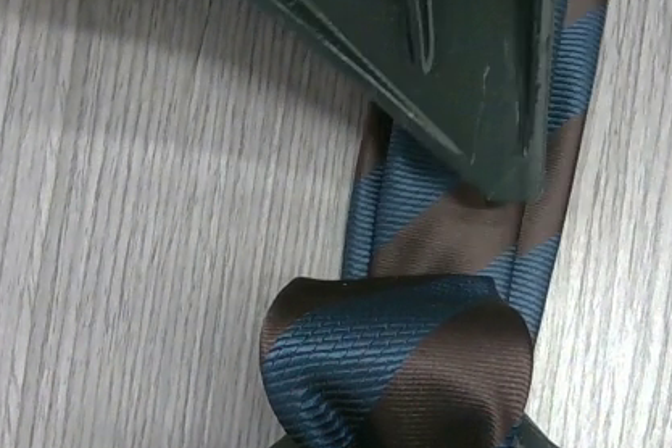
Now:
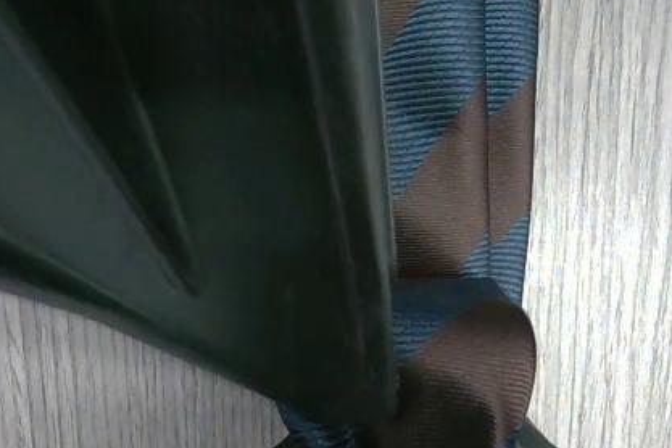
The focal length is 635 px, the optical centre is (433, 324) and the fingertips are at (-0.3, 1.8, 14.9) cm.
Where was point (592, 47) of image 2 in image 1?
[598, 171]
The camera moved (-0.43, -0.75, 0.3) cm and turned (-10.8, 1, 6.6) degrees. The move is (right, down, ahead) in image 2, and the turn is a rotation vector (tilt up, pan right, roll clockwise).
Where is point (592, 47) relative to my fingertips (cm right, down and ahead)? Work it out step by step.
Match in image 1: (598, 171)
Lens distortion: small
Corrected for the turn = (598, 171) rotated by (10.8, -1, -6.6) degrees = (570, 19)
Disparity in y = 19 − 47 = -28 px
Pixels from centre = 19 − 324 = -305 px
Depth = (focal length × move down − pixels from centre × move ahead) ÷ disparity = (635 × (-0.75) − (-305) × 0.3) ÷ (-28) = (-476.25 − (-91.5)) ÷ (-28) = -384.75 ÷ (-28) = 13.7 cm
Right of the camera = (x − centre x) × depth ÷ focal length = (592 − 433) × 13.7 ÷ 635 = 3.4 cm
Down from the camera = (y − centre y) × depth ÷ focal length = (47 − 324) × 13.7 ÷ 635 = -6.0 cm
Offset = (right, down, depth) − fingertips = (3.4, -6.0, 13.7) − (-0.3, 1.8, 14.9) = (3.7, -7.8, -1.2) cm
Is that point where the fingertips would close? no
